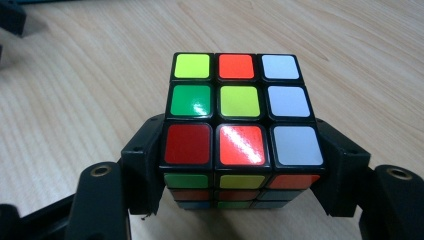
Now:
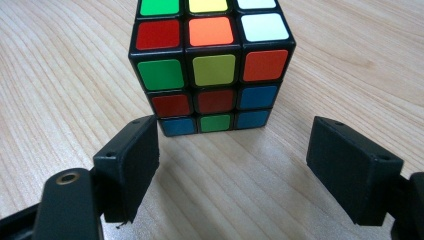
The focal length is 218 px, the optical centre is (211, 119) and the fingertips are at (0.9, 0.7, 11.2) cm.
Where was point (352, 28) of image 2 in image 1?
[351, 114]
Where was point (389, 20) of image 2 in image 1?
[389, 107]
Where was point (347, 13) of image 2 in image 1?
[347, 94]
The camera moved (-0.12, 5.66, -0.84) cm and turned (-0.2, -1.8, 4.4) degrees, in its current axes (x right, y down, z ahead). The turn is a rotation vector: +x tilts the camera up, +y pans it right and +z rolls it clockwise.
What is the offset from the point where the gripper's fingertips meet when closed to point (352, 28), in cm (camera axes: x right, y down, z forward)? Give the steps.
In image 1: (351, 114)
Lens distortion: small
Corrected for the turn = (351, 114) rotated by (0.2, 1.8, -4.4) degrees = (360, 102)
Parallax in y = 102 − 28 = 74 px
Pixels from centre = 102 − 119 = -17 px
Depth = (focal length × move down − pixels from centre × move ahead) ÷ parallax = (218 × 5.66 − (-17) × (-0.84)) ÷ 74 = (1233.88 − 14.28) ÷ 74 = 1219.6 ÷ 74 = 16.5 cm
Right of the camera ≈ 10.8 cm
Down from the camera ≈ -7.0 cm
From the fingertips = (right, down, depth) − fingertips = (10.8, -7.0, 16.5) − (0.9, 0.7, 11.2) = (9.9, -7.7, 5.3) cm
Would closing now pinch that exact spot? no
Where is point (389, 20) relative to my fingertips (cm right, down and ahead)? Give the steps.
In image 1: (389, 107)
Lens distortion: small
Corrected for the turn = (389, 107) rotated by (0.2, 1.8, -4.4) degrees = (399, 92)
Parallax in y = 92 − 20 = 72 px
Pixels from centre = 92 − 119 = -27 px
Depth = (focal length × move down − pixels from centre × move ahead) ÷ parallax = (218 × 5.66 − (-27) × (-0.84)) ÷ 72 = (1233.88 − 22.68) ÷ 72 = 1211.2 ÷ 72 = 16.8 cm
Right of the camera = (x − centre x) × depth ÷ focal length = (389 − 211) × 16.8 ÷ 218 = 13.7 cm
Down from the camera = (y − centre y) × depth ÷ focal length = (20 − 119) × 16.8 ÷ 218 = -7.6 cm
From the fingertips = (right, down, depth) − fingertips = (13.7, -7.6, 16.8) − (0.9, 0.7, 11.2) = (12.8, -8.3, 5.6) cm
Would closing now pinch that exact spot? no
